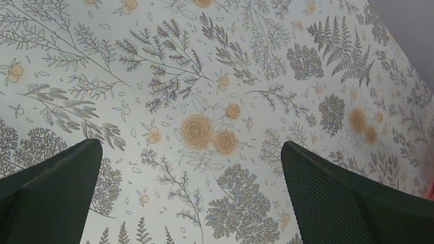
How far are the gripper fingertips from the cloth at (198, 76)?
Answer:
221 millimeters
